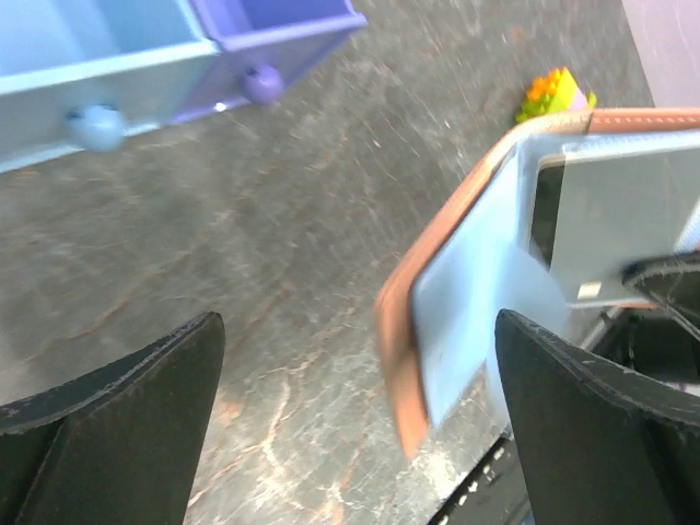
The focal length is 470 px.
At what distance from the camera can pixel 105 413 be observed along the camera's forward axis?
8.2cm

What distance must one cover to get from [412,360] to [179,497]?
0.218 feet

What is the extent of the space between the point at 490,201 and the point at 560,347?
0.046 meters

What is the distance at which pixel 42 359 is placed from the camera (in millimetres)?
189

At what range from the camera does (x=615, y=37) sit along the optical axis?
530 mm

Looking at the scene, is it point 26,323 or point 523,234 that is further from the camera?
point 26,323

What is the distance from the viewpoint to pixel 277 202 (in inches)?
10.07

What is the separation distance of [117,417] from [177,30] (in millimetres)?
140

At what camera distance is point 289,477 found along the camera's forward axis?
241 mm

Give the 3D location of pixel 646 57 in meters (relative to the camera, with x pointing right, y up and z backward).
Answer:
(0.374, 0.258, -0.579)

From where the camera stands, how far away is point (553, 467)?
0.103 metres

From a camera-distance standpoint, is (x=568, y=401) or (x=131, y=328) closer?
(x=568, y=401)

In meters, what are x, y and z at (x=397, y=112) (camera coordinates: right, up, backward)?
(0.032, 0.101, -0.315)

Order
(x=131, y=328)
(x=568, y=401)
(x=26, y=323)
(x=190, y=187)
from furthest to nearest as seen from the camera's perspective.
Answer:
1. (x=190, y=187)
2. (x=131, y=328)
3. (x=26, y=323)
4. (x=568, y=401)

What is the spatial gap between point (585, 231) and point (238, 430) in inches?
6.99

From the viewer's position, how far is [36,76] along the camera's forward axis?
130 millimetres

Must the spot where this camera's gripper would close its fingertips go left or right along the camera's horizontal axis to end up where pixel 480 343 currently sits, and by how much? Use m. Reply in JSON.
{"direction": "right", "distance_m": 0.041}

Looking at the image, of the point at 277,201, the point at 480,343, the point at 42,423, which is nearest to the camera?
the point at 42,423

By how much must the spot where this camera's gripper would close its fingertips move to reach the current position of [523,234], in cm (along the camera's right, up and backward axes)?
(5.6, 2.8, -0.8)

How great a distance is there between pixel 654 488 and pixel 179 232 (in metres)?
0.207

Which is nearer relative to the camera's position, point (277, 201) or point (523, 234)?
point (523, 234)

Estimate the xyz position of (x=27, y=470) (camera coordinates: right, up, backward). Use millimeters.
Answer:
(-43, -28, -64)

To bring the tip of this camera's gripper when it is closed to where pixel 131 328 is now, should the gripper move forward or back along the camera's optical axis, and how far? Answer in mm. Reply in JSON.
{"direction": "forward", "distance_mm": 59}

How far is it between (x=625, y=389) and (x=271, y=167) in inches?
8.25

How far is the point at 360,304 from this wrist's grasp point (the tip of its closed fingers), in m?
0.131

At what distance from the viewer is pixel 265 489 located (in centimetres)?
23.4

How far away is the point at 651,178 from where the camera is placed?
0.470ft
